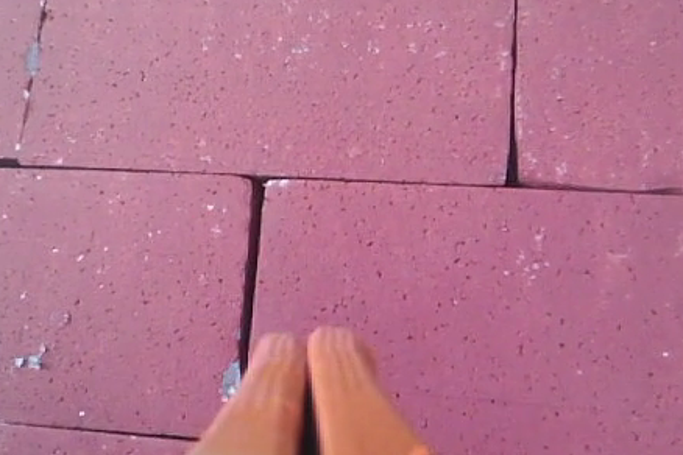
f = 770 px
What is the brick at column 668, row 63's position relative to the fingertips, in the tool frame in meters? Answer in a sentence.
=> The three-part move needed to put the fingertips on the brick at column 668, row 63 is 0.16 m to the right, 0.00 m up and 0.24 m forward.
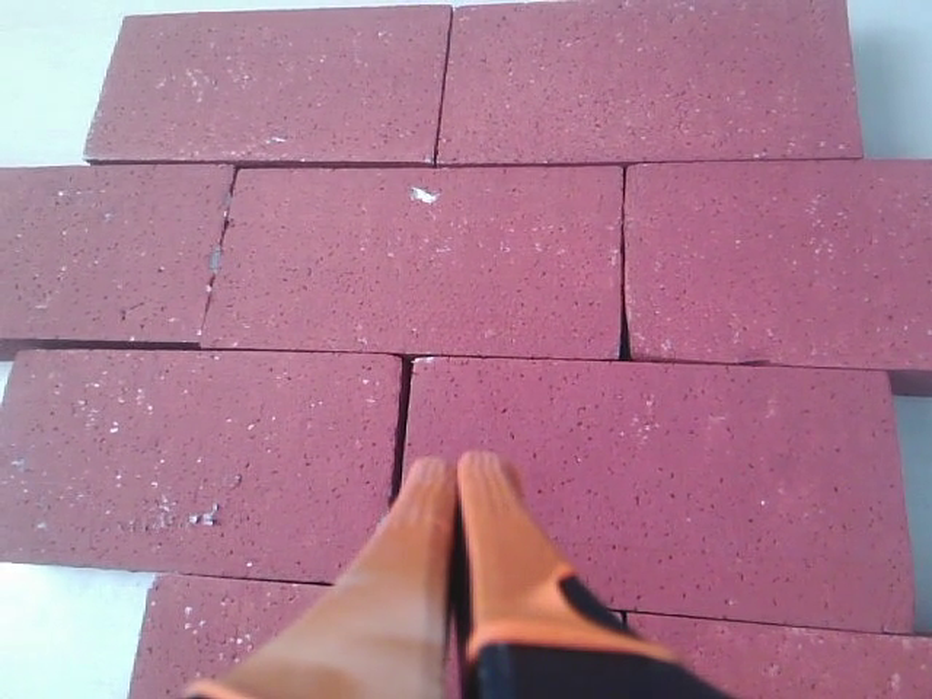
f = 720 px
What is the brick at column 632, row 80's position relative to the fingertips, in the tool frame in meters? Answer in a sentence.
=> The three-part move needed to put the fingertips on the brick at column 632, row 80 is 0.11 m to the right, 0.05 m up and 0.35 m forward.
